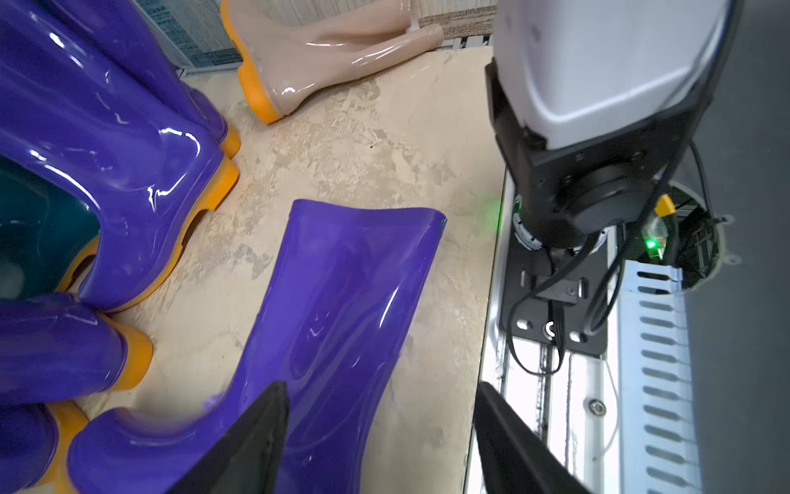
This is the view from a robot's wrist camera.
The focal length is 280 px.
[request] Scanning the photo from top to bottom, do you reach the slim purple boot at pixel (108, 23) after the tall purple boot at pixel (89, 131)?
Options: yes | no
[reply] no
[request] If the robot exchanged the positions of the tall purple boot at pixel (89, 131) and the beige boot at pixel (297, 60), would the tall purple boot at pixel (89, 131) appear on the left or right of the beige boot at pixel (297, 60)?
Options: left | right
[reply] right
[request] If the arm swaps the places of the beige boot at pixel (297, 60) and the slim purple boot at pixel (108, 23), which way does the beige boot at pixel (297, 60) travel in the image, left or right?
Options: left | right
[reply] left
[request] When handing tools across in bottom-to-top image order, which of the slim purple boot at pixel (108, 23) or the tall purple boot at pixel (89, 131) passes over first?
Options: the slim purple boot | the tall purple boot
[reply] the tall purple boot
